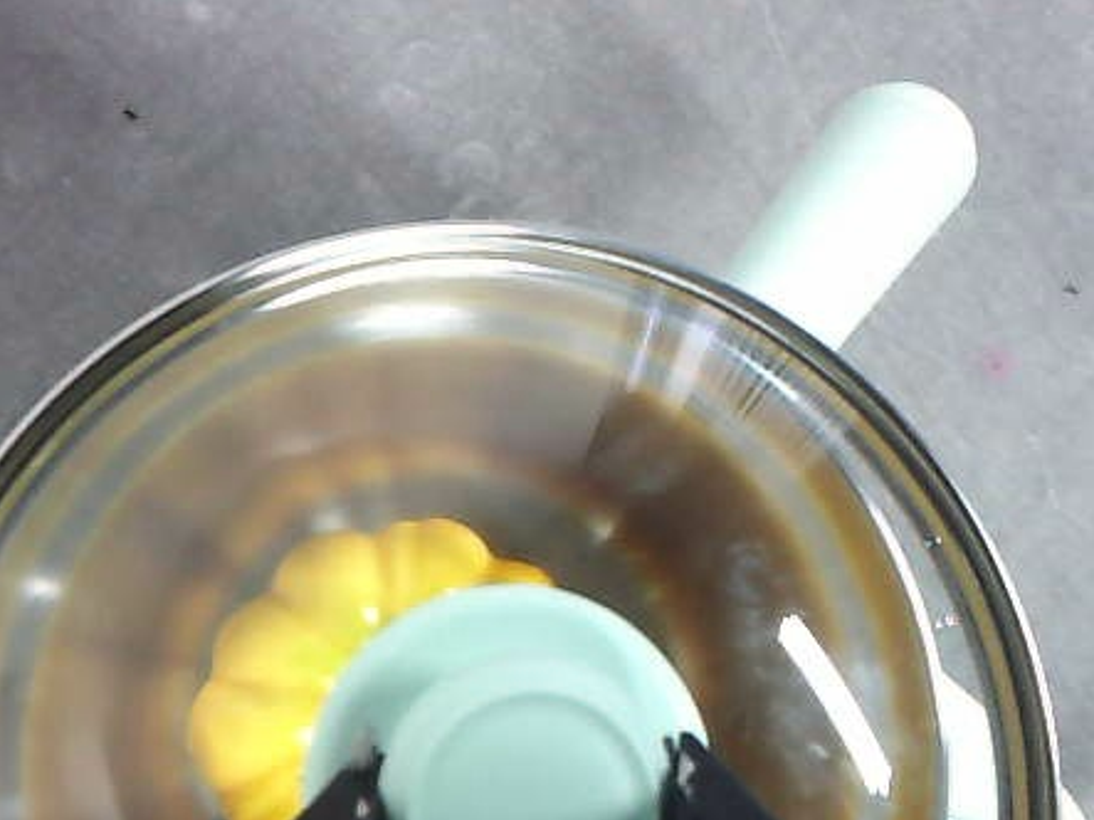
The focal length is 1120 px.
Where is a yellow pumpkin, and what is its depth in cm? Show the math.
Pixel: (300, 658)
Edge pixels: (200, 771), (464, 525)
Size in the image = √((464 - 200)² + (771 - 525)²) = 361 px
True size ≈ 5.8 cm
Depth = focal length × true size / size in the image = 1120 × 5.8 / 361 = 18.0 cm
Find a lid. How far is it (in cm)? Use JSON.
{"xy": [460, 534], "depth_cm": 19.3}
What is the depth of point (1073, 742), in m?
0.341
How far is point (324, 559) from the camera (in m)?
0.189
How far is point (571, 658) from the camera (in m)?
0.114
